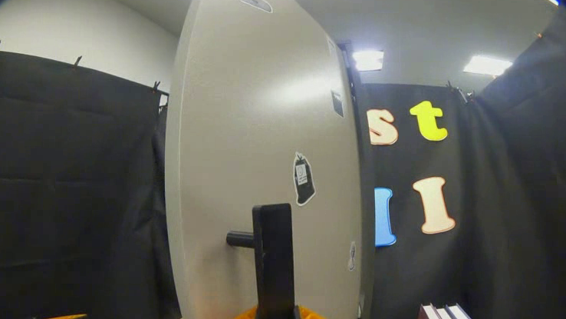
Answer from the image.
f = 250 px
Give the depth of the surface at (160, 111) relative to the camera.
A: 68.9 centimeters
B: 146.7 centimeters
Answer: B
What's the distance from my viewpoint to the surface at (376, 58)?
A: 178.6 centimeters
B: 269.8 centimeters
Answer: B
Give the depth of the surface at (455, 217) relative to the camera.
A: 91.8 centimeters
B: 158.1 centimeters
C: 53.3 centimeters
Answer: A
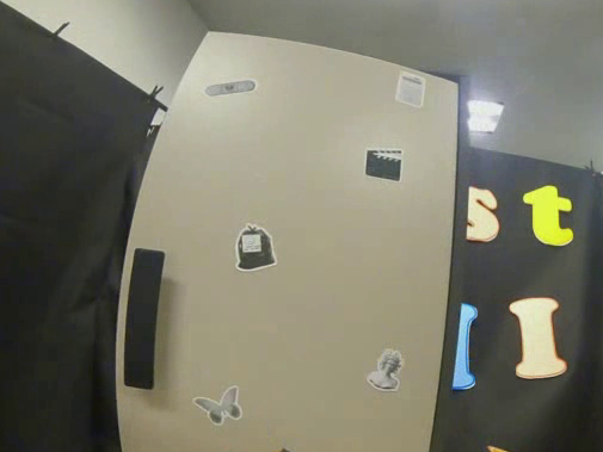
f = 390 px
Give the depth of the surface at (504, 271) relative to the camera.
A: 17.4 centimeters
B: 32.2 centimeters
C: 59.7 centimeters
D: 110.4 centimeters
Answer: D
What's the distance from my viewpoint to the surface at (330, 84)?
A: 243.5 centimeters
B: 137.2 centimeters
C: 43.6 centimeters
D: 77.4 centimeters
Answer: C
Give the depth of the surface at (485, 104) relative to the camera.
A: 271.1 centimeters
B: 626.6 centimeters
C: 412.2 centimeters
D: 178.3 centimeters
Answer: A
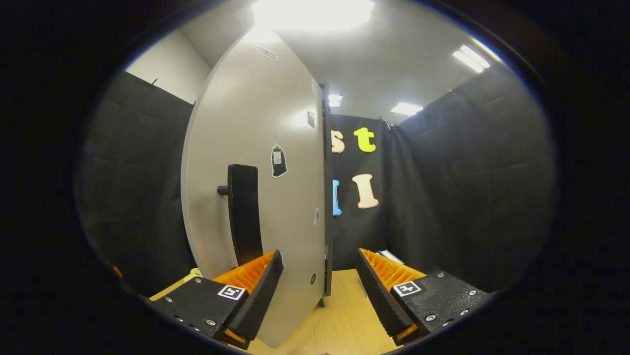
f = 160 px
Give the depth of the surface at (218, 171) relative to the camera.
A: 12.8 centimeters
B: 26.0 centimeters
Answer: A
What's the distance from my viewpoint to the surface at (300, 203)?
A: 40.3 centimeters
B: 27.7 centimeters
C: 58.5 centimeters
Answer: B
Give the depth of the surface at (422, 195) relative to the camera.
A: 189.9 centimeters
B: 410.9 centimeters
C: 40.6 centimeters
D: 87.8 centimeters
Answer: D
